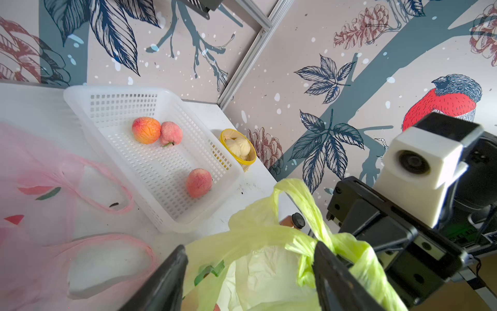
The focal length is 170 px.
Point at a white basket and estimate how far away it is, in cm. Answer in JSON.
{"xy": [152, 169], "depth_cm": 44.0}
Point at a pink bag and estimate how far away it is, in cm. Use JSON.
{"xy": [42, 173], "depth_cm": 29.8}
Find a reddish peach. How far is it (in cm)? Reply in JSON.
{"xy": [171, 133], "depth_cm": 48.1}
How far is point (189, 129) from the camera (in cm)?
53.0
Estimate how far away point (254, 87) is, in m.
0.876
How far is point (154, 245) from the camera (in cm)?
34.3
